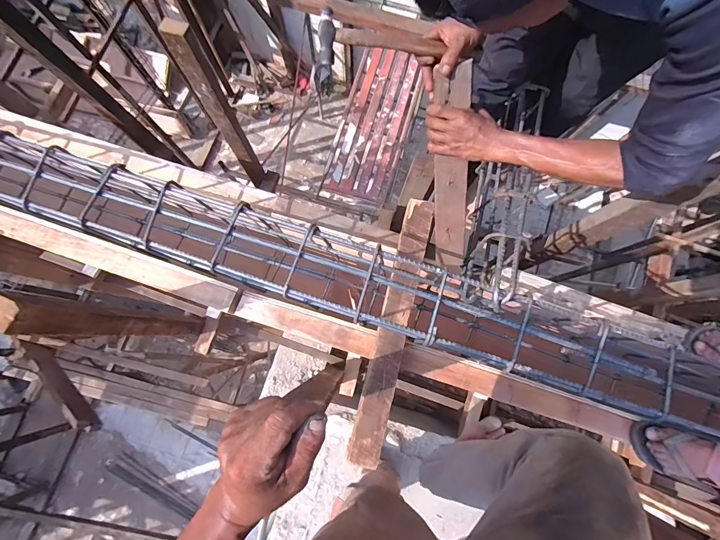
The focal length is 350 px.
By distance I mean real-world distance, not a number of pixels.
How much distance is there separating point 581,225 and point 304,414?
986 millimetres

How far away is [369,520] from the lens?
23.54 inches

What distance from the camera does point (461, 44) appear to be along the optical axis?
57.3 cm

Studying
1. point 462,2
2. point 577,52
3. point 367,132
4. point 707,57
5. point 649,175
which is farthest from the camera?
point 367,132

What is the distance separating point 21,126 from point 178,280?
630 millimetres

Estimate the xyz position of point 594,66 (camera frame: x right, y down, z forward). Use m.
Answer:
(0.504, -0.437, 0.752)

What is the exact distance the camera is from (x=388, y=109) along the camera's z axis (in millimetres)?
2582

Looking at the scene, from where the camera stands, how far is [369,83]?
261.8cm

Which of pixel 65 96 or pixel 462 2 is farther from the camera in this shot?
pixel 65 96

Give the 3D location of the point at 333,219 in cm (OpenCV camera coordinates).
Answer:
(-7.0, -13.5, 93.0)

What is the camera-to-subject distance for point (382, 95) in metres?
2.602

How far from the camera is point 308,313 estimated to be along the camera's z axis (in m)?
0.879

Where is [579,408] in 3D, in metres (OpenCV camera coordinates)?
(0.527, 0.332, 0.840)

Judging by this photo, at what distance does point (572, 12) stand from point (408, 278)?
2.049ft

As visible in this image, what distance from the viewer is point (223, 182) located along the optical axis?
0.938 metres

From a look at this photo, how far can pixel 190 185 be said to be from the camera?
94.2 cm

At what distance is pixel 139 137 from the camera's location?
1333mm

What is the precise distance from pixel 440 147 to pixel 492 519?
2.046ft

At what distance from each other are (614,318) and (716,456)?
0.332m

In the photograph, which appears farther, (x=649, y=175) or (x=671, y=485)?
(x=671, y=485)

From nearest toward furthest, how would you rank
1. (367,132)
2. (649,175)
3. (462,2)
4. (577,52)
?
(462,2)
(649,175)
(577,52)
(367,132)

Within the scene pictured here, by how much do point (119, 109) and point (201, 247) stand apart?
609 millimetres

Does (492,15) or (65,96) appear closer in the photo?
(492,15)
